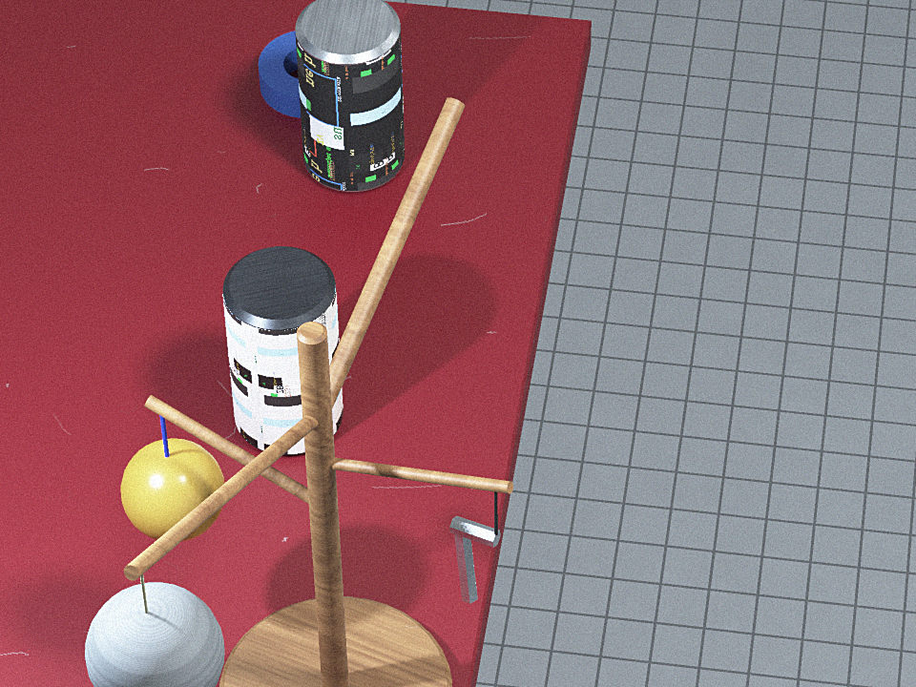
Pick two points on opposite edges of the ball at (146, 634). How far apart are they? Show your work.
Actual size ≈ 6.3 cm
Edges: (88, 634), (221, 634)
Size in the image = 221 − 88 = 133 px
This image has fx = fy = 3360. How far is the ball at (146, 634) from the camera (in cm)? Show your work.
Depth = focal length × actual size / size in the image = 3360 × 6.3 / 133 = 159.2 cm
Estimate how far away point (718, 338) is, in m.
2.96
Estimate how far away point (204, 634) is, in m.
1.59
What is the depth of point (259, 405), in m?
1.99
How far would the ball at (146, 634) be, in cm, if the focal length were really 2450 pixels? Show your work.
Depth = focal length × actual size / size in the image = 2450 × 6.3 / 133 = 116.1 cm
